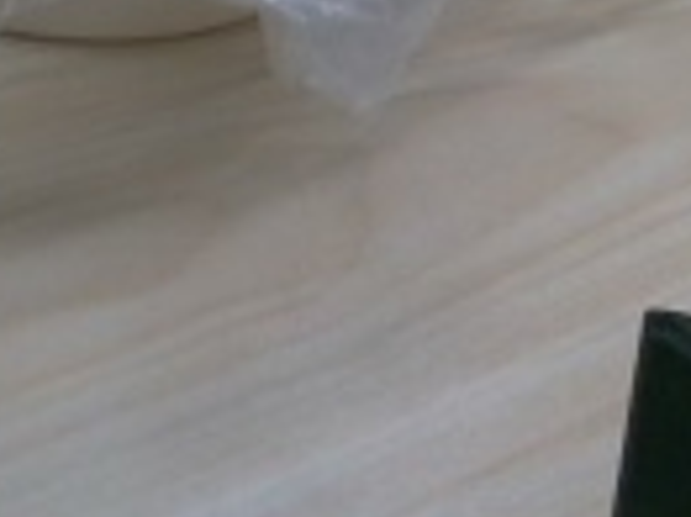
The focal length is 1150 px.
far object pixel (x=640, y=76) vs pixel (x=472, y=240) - Pixel (x=640, y=76)
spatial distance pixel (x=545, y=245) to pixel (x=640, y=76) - 5 centimeters
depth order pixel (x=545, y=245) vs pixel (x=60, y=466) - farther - Pixel (x=545, y=245)
